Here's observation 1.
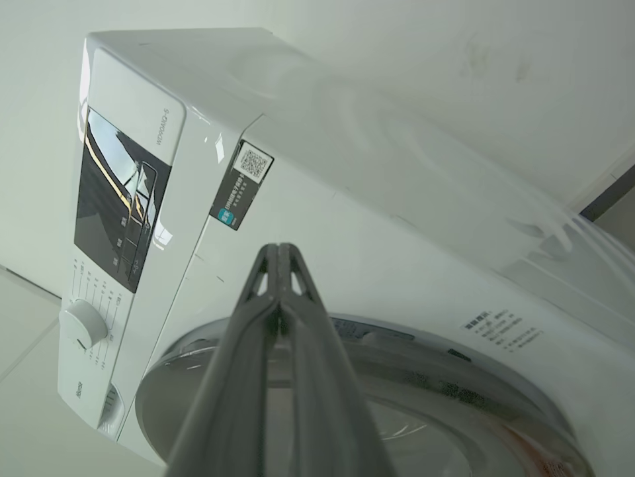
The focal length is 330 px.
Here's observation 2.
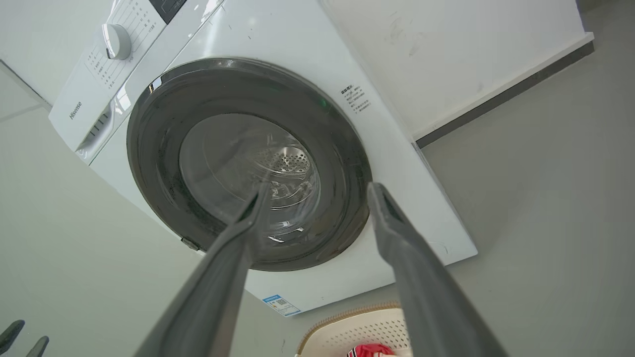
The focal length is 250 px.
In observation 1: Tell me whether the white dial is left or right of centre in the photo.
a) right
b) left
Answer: b)
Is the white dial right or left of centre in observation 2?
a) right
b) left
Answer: b)
